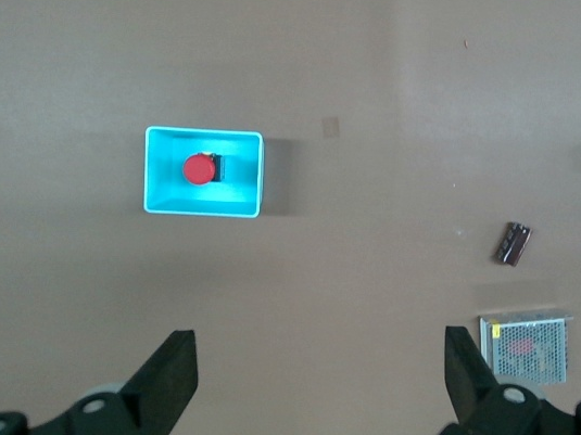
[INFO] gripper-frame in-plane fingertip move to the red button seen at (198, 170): left by 17.7 centimeters, up by 4.1 centimeters
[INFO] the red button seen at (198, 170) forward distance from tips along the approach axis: 35.8 centimeters
